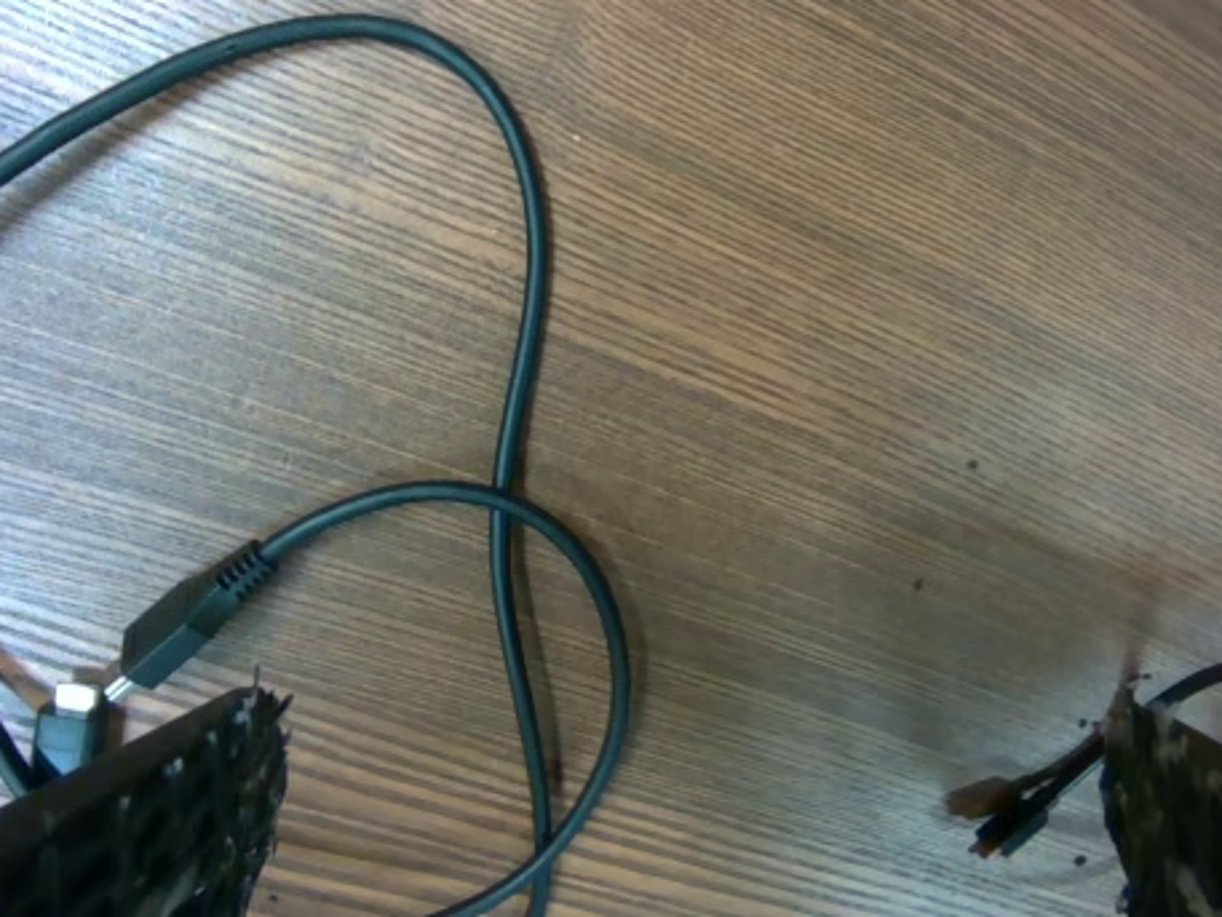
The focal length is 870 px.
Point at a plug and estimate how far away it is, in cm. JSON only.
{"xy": [167, 634], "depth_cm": 21.6}
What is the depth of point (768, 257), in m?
0.247
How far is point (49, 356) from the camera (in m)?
0.215
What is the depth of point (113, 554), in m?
0.226
